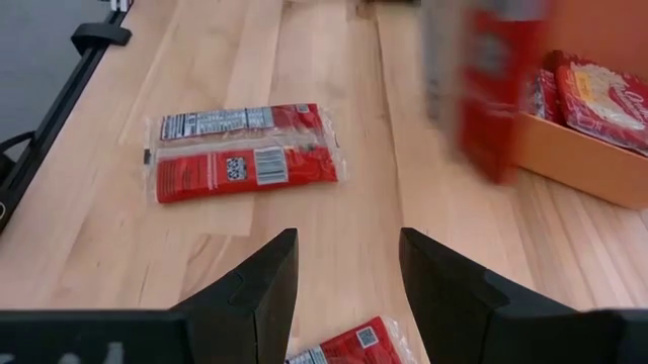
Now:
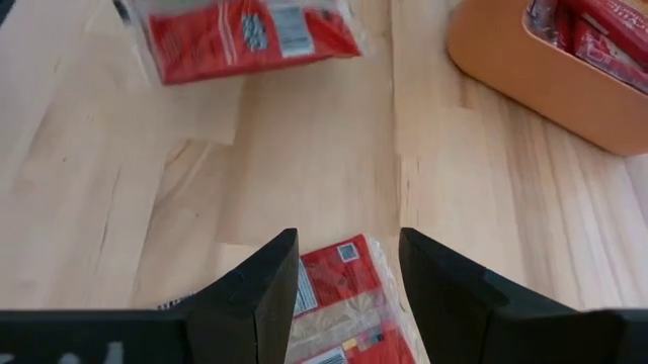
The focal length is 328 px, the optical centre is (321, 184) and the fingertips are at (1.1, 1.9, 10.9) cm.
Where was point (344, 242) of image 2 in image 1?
[362, 325]
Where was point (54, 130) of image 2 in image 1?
[91, 235]
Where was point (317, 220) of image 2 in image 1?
[333, 306]
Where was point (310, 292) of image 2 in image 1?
out of view
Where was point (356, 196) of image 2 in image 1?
[370, 276]
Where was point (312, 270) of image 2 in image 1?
[333, 359]
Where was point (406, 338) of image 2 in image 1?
out of view
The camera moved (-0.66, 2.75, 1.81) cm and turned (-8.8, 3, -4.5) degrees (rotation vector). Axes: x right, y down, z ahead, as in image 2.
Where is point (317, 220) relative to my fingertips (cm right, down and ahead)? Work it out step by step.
Same point in image 1: (333, 306)
Lens distortion: small
Corrected for the turn = (333, 306) rotated by (8.8, -3, 4.5) degrees = (308, 251)
Parallax in y = 251 - 220 = 31 px
Pixels from centre = 251 - 184 = 67 px
Depth = (focal length · move down - pixels from centre · move ahead) / parallax = (328 · 2.75 - 67 · 1.81) / 31 = (902 - 121.27) / 31 = 780.73 / 31 = 25.2 cm
Right of the camera = (x - centre x) · depth / focal length = (317 - 321) · 25.2 / 328 = -0.3 cm
Down from the camera = (y - centre y) · depth / focal length = (220 - 184) · 25.2 / 328 = 2.8 cm
From the fingertips = (right, down, depth) - fingertips = (-0.3, 2.8, 25.2) - (1.1, 1.9, 10.9) = (-1.4, 0.9, 14.3) cm
If I closed now, would that point be between the fingertips? no
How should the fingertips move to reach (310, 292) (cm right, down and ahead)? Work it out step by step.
Same point in image 1: out of view, so can't triangulate
Depth ≈ 22.2 cm
Right of the camera = (x - centre x) · depth / focal length = (310 - 321) · 22.2 / 328 = -0.7 cm
Down from the camera = (y - centre y) · depth / focal length = (292 - 184) · 22.2 / 328 = 7.3 cm
From the fingertips = (right, down, depth) - fingertips = (-0.7, 7.3, 22.2) - (1.1, 1.9, 10.9) = (-1.8, 5.4, 11.3) cm
If I closed now, would that point be between the fingertips? no
